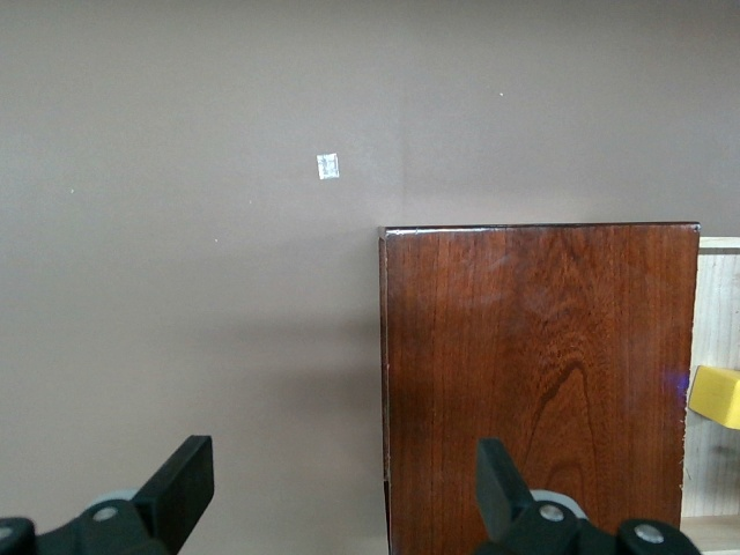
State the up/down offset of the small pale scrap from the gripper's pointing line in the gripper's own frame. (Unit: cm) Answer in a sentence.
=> In end-effector coordinates, the vertical delta from the gripper's pointing axis to the small pale scrap is 17.6 centimetres up.
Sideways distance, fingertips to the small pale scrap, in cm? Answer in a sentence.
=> The lateral offset of the small pale scrap from the gripper fingertips is 4.6 centimetres left.
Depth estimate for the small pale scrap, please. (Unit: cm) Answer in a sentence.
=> From the viewpoint of this photo, the small pale scrap is 54.8 centimetres away.
